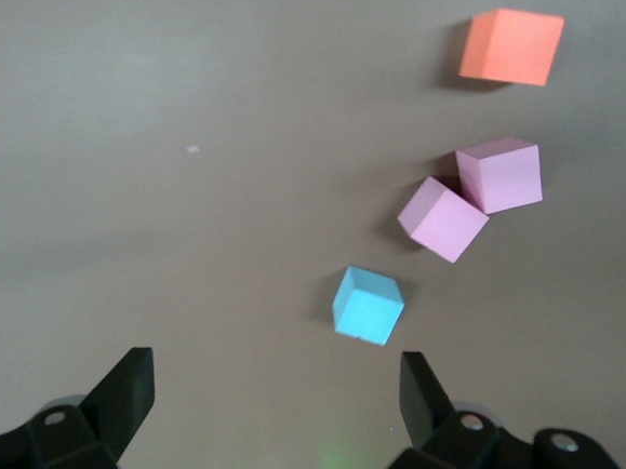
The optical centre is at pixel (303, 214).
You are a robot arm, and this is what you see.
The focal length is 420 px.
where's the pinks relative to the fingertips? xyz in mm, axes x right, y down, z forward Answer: [156, -58, 274]
